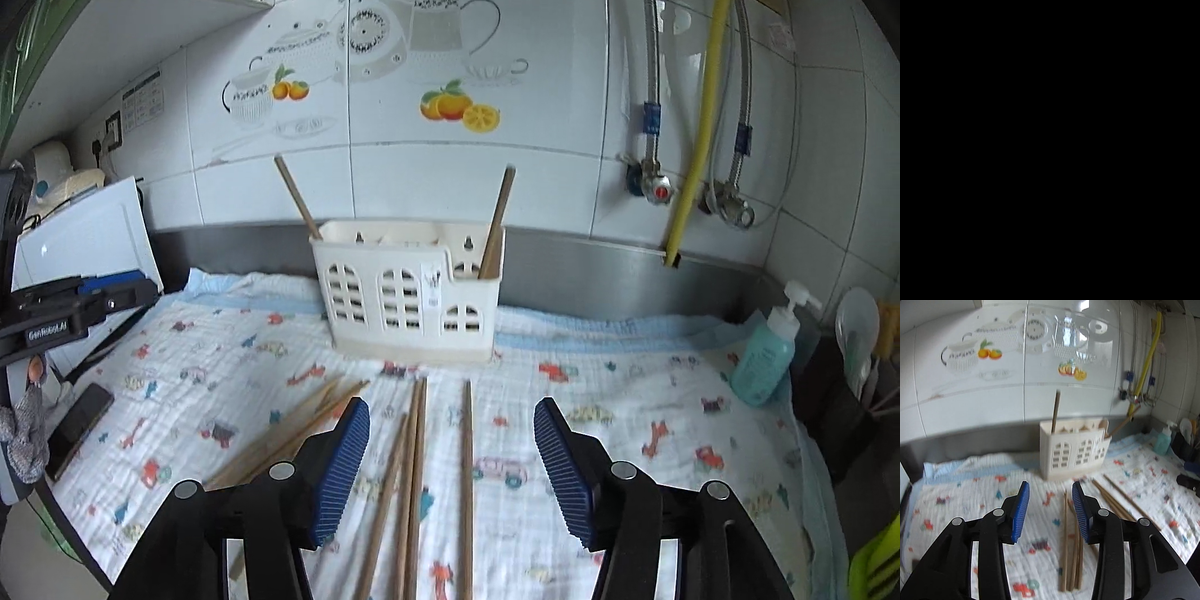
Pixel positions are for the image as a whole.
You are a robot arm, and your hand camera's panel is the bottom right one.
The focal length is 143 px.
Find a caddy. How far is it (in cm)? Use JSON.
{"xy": [1072, 452], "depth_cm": 33.0}
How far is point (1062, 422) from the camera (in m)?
0.348
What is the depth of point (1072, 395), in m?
0.428
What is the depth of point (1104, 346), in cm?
36.0
